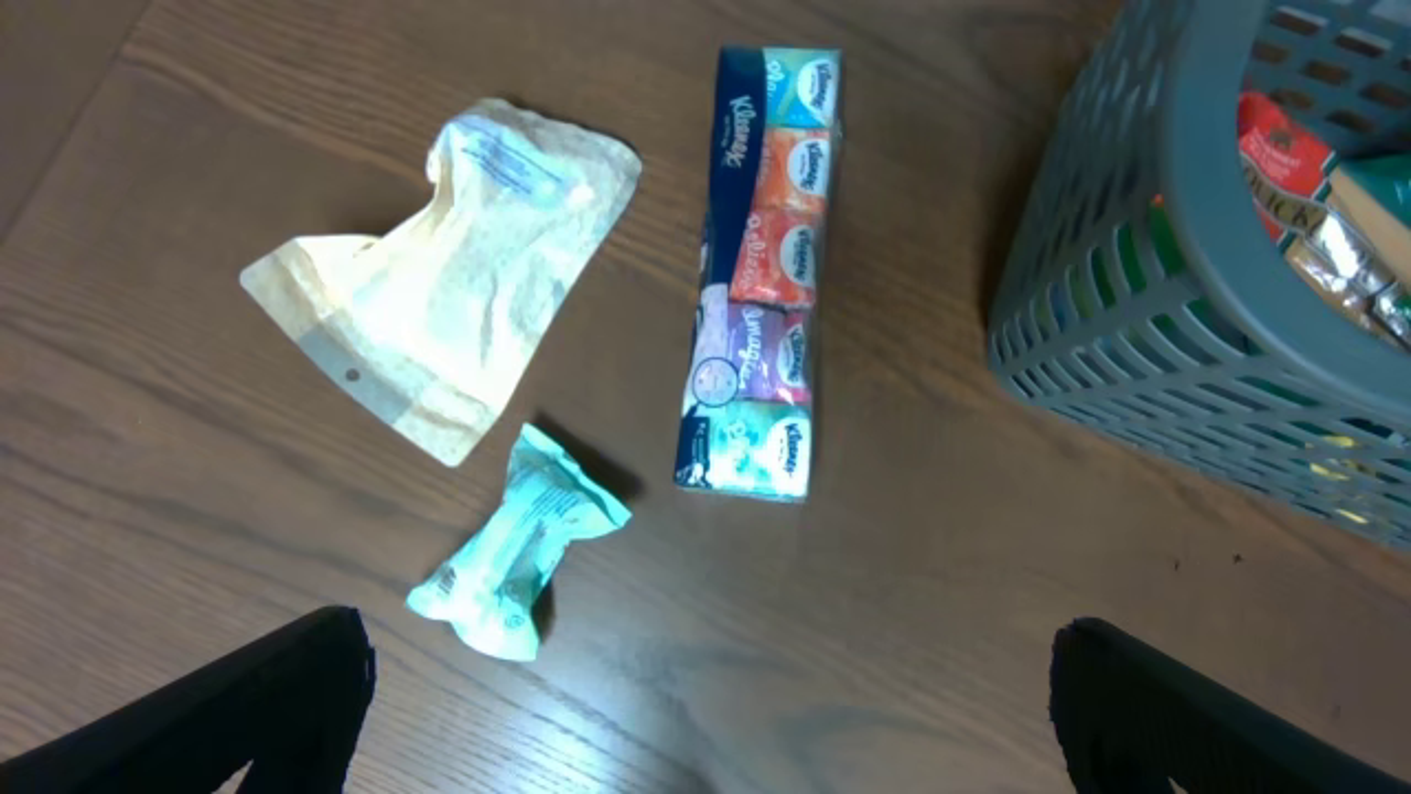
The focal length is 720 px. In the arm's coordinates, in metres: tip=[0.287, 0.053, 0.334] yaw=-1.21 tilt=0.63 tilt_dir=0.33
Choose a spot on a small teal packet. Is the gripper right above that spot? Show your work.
Small teal packet: pixel (519, 541)
Where the gripper would land: (694, 549)
Offset right in the image ~ -0.096 m
Offset up in the image ~ 0.005 m
Image right, in the arm's axes = (cos(yaw), sin(yaw)) = (cos(-1.21), sin(-1.21)) = (0.353, -0.936)
Image up, in the arm's axes = (-sin(yaw), cos(yaw)) = (0.936, 0.353)
Move = offset right * image right + offset up * image up = -0.096 * (0.353, -0.936) + 0.005 * (0.936, 0.353) = (-0.029, 0.092) m
New position = tip + move = (0.287, 0.053) + (-0.029, 0.092) = (0.258, 0.145) m
Distance to move = sqrt((-0.029)**2 + 0.092**2) = 0.096 m
Lined up (within 0.02 m)? 0.096 >= 0.02, so no
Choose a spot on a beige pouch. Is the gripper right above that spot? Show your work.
Beige pouch: pixel (453, 263)
Where the gripper would land: (694, 549)
Offset right in the image ~ -0.145 m
Offset up in the image ~ 0.166 m
Image right, in the arm's axes = (cos(yaw), sin(yaw)) = (cos(-1.21), sin(-1.21)) = (0.353, -0.936)
Image up, in the arm's axes = (-sin(yaw), cos(yaw)) = (0.936, 0.353)
Move = offset right * image right + offset up * image up = -0.145 * (0.353, -0.936) + 0.166 * (0.936, 0.353) = (0.104, 0.194) m
New position = tip + move = (0.287, 0.053) + (0.104, 0.194) = (0.391, 0.247) m
Distance to move = sqrt(0.104**2 + 0.194**2) = 0.220 m
Lined up (within 0.02 m)? 0.220 >= 0.02, so no
